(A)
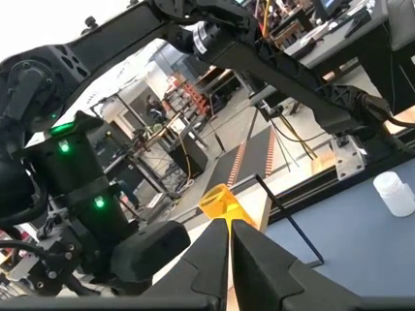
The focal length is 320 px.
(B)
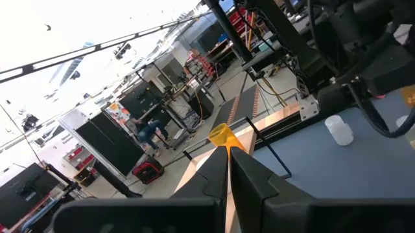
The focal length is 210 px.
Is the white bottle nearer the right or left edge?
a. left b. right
b.
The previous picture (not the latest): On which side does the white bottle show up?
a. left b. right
b.
